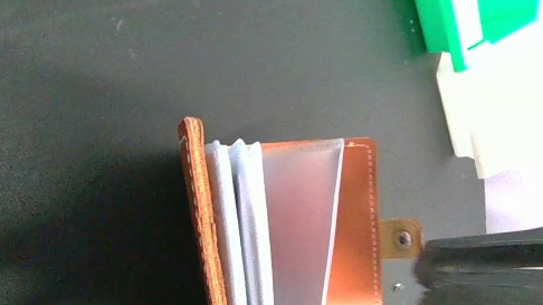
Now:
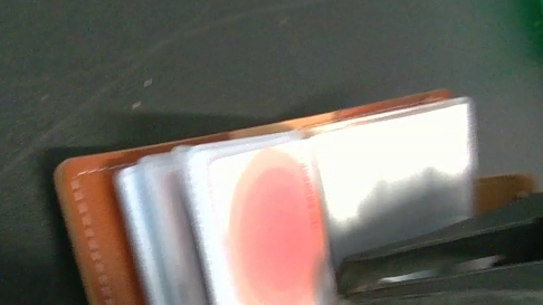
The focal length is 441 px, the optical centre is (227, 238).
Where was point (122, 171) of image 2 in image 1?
moved
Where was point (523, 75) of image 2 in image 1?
[399, 71]
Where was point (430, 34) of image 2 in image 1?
[301, 32]
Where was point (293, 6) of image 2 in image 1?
[133, 4]
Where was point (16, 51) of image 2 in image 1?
out of view
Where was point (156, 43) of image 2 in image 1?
out of view
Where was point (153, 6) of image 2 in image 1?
out of view
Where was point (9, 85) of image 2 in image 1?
out of view
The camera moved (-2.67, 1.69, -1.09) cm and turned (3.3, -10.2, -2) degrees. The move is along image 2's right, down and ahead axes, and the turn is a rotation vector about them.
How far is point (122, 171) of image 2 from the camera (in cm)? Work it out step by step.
In image 1: it moved, so can't triangulate
Depth ≈ 10.4 cm
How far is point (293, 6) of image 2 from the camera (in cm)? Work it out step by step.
In image 1: (133, 4)
Lens distortion: small
Without the rotation = (133, 4) rotated by (-3.3, 10.2, 2) degrees = (222, 38)
Disparity in x = 222 − 293 = -71 px
Pixels from centre = 222 − 227 = -5 px
Depth = (focal length × move right − pixels from centre × move ahead) ÷ disparity = (441 × (-2.67) − (-5) × (-1.09)) ÷ (-71) = (-1177.47 − 5.45) ÷ (-71) = -1182.92 ÷ (-71) = 16.7 cm
